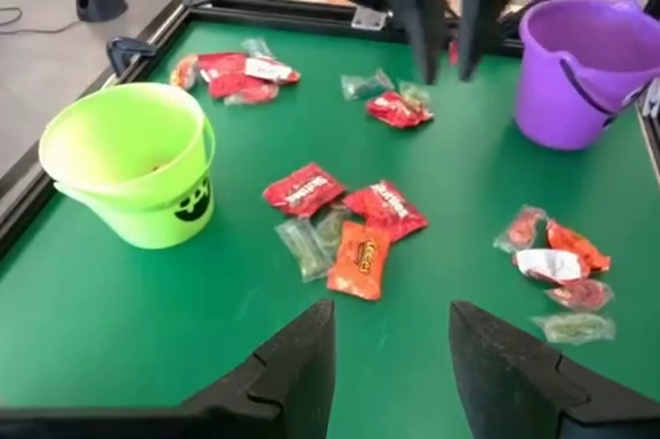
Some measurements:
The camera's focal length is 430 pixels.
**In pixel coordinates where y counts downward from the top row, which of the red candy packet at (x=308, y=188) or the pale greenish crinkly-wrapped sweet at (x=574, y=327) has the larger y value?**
the pale greenish crinkly-wrapped sweet

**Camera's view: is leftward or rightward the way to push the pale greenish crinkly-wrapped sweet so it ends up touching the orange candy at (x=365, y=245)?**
leftward

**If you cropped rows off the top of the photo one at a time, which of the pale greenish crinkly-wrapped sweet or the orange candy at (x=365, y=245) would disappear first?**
the orange candy

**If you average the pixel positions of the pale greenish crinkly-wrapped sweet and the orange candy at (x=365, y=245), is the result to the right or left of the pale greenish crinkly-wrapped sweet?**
left

